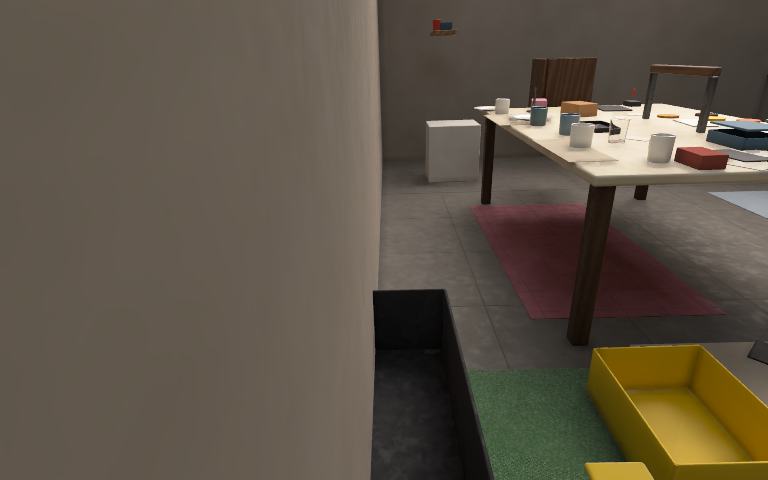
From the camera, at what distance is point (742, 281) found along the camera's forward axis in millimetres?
2183

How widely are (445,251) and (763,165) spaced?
148.7 centimetres

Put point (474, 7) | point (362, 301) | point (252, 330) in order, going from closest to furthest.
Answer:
point (252, 330)
point (362, 301)
point (474, 7)

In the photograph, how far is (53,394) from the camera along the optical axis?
98 millimetres

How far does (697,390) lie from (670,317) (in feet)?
1.754

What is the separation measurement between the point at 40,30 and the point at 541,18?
16.361 ft

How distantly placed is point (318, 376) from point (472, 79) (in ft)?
15.006

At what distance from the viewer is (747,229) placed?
278.5 centimetres

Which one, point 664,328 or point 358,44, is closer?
point 358,44

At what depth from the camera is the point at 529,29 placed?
4353mm

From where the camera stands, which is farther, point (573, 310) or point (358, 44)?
point (573, 310)

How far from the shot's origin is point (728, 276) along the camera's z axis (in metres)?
2.234

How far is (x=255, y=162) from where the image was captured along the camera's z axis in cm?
25.0

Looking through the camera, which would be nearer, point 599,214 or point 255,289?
point 255,289

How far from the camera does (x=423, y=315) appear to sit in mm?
1680

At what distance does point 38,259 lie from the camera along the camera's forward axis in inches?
3.73

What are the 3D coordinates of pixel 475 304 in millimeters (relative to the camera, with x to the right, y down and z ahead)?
(427, 301, 2063)

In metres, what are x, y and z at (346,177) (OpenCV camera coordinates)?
(-0.065, -0.109, 0.772)

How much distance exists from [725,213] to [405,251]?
2.287m

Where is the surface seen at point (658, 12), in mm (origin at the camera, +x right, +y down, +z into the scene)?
(2664, -2208, 4289)

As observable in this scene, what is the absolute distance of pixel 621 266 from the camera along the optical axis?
2.361 meters

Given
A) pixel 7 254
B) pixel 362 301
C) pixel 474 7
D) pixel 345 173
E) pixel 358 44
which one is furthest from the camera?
pixel 474 7

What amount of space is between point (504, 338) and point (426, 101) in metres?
3.365
